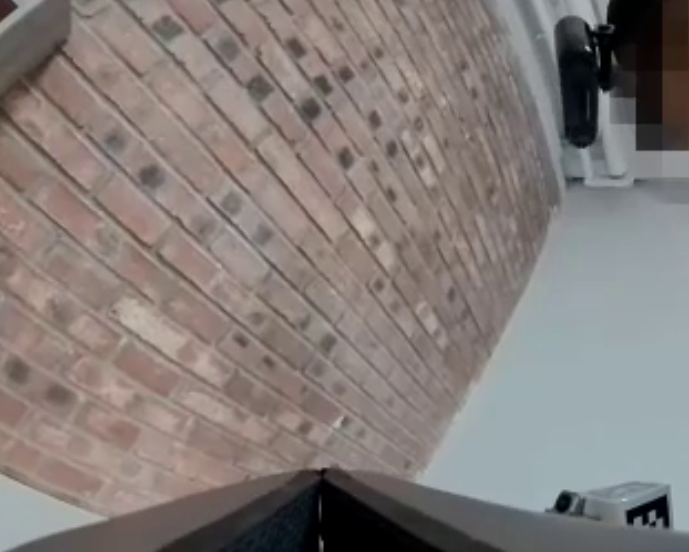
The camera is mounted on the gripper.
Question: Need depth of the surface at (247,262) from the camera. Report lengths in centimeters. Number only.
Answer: 54.3

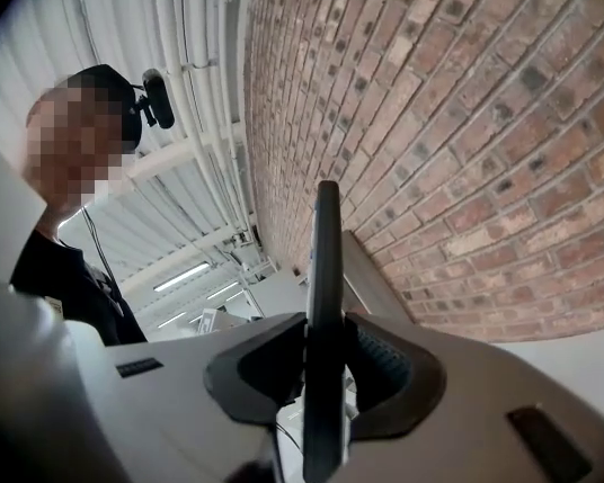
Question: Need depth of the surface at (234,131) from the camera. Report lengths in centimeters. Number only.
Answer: 122.8

